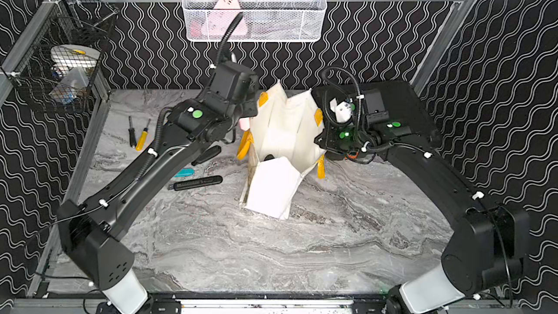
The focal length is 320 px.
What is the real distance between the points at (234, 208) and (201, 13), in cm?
55.2
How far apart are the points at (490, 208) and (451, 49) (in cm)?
77.8
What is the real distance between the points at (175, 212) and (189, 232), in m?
0.08
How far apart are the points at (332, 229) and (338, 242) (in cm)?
3.8
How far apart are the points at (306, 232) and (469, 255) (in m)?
0.48
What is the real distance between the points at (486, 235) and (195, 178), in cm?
73.6
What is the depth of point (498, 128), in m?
0.84
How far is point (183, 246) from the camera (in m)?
0.87
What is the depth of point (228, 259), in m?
0.85
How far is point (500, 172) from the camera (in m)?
0.83
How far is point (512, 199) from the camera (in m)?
0.80
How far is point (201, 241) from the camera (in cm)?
87.9
